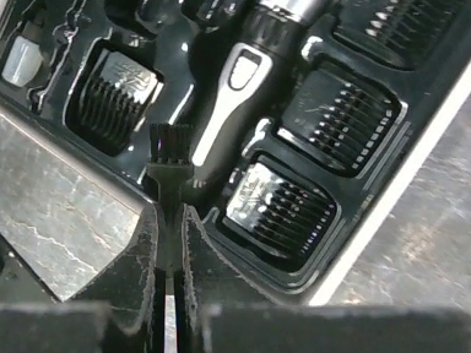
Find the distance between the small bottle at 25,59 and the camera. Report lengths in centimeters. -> 31.6 centimeters.
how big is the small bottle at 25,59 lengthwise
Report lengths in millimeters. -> 47 millimeters.
